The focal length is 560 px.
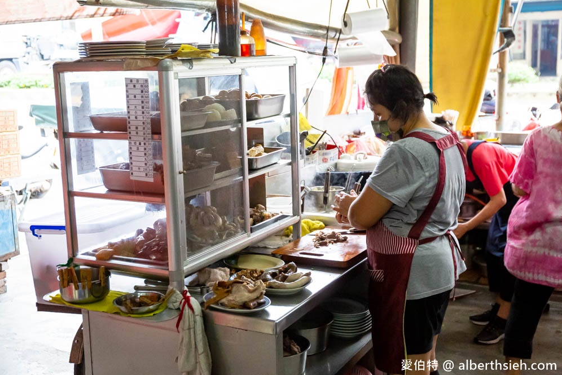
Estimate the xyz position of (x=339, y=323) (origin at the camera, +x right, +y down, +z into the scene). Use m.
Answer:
(0.32, 0.74, 3.04)

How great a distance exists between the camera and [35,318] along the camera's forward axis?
481cm

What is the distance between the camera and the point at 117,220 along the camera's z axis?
2.70 metres

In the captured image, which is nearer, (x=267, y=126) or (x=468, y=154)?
(x=267, y=126)

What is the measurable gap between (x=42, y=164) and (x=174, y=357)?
9129 mm

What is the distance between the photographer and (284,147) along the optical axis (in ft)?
10.4

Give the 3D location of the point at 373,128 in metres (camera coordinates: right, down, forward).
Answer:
(0.44, -0.28, 2.65)

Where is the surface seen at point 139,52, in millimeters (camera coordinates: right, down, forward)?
(-595, -570, 2354)

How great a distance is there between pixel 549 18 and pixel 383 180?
586 inches

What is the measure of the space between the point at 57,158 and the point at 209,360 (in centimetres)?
929

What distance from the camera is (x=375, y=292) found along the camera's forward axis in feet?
8.81

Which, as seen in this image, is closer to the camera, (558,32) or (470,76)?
(470,76)

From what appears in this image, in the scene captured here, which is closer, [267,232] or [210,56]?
[210,56]

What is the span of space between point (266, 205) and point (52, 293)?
123cm

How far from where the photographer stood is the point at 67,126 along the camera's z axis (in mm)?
2499

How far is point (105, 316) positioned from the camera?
251 cm

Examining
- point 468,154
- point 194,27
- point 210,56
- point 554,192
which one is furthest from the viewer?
point 194,27

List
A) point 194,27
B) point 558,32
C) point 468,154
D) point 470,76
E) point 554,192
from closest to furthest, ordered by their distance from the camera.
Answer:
point 554,192, point 468,154, point 470,76, point 194,27, point 558,32

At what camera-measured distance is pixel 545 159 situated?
2990mm

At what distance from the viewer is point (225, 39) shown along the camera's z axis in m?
2.65

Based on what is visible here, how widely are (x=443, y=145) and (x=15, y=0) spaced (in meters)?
3.12

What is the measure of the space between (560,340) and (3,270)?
491 centimetres

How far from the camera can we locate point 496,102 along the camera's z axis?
22.3 feet
